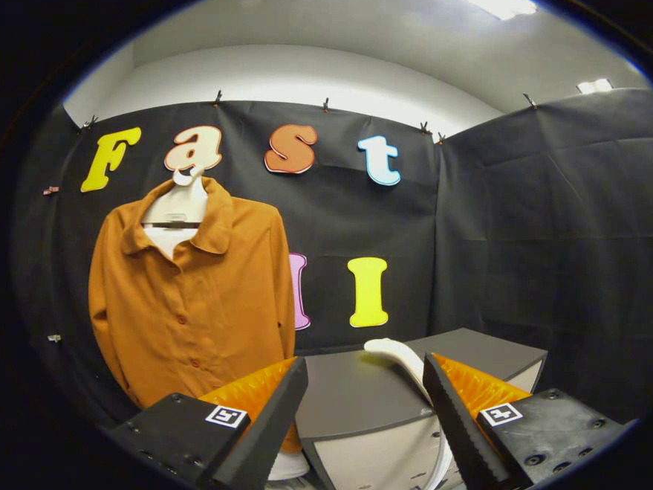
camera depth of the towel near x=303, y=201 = can't see any towel
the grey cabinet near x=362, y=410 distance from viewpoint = 11.3 inches
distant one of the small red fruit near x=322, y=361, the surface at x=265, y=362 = not in this picture
